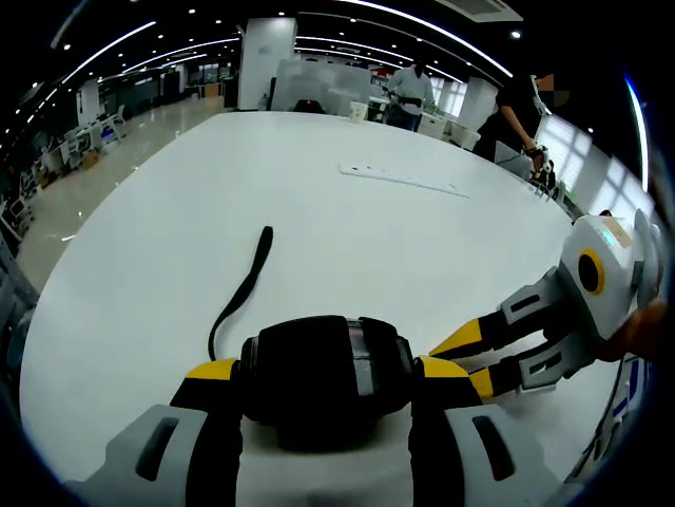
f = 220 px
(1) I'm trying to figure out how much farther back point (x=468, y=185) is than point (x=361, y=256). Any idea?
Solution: 260 mm.
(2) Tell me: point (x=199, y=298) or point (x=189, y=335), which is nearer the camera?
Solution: Point (x=189, y=335).
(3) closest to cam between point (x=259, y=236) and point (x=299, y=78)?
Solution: Point (x=259, y=236).
